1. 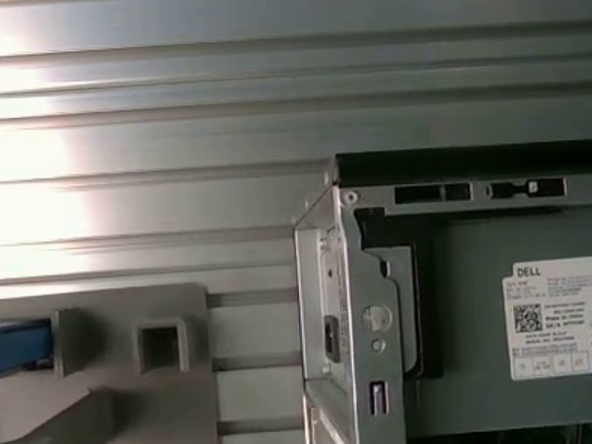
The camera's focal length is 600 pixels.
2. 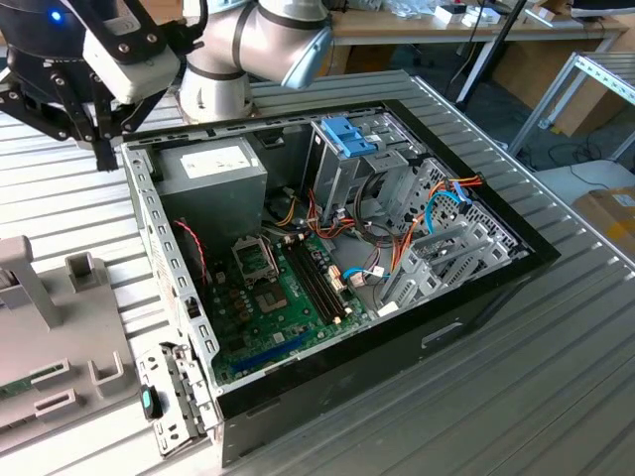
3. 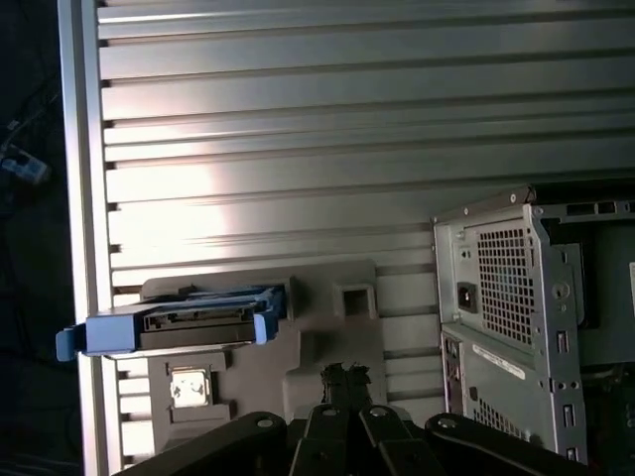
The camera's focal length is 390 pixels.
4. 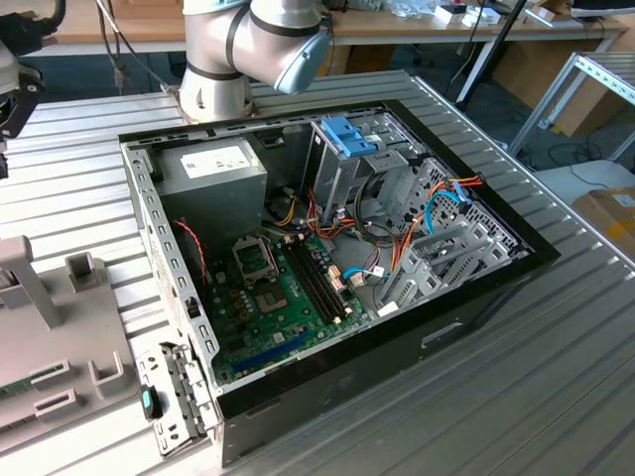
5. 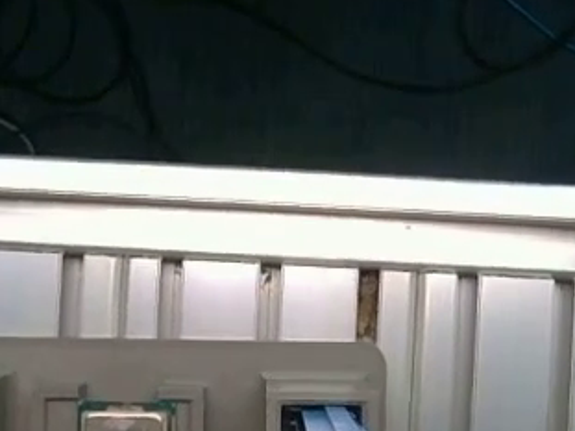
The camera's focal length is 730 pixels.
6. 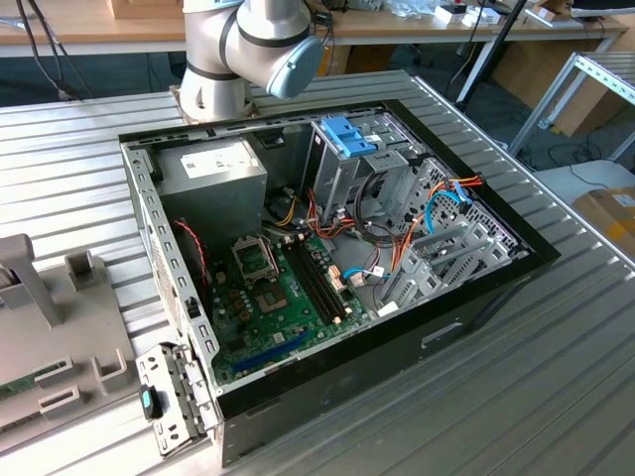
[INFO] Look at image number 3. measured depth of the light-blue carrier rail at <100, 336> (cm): 21.0
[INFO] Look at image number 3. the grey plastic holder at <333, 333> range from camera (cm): 36.5
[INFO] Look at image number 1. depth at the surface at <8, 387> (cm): 34.2
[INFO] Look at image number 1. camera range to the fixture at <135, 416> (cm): 35.0
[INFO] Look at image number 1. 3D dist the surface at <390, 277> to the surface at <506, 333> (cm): 5.2
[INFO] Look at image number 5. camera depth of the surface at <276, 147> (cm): 113.4
